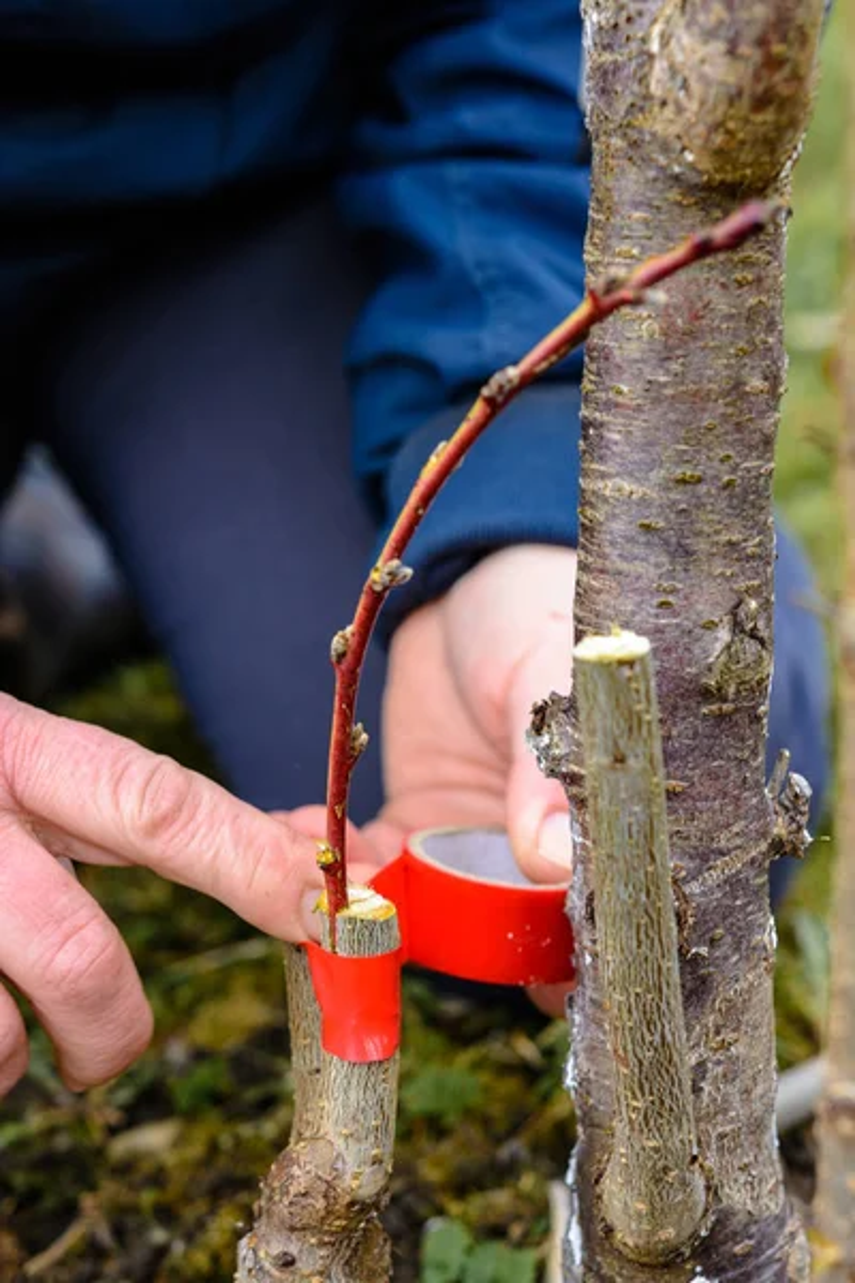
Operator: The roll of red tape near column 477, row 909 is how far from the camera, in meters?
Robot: 0.456
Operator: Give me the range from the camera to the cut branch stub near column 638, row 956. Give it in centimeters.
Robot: 37.7
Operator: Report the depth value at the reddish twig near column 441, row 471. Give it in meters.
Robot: 0.355
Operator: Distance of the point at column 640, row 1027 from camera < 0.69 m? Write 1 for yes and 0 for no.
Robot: 1
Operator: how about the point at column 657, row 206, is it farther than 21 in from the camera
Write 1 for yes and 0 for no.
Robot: 0
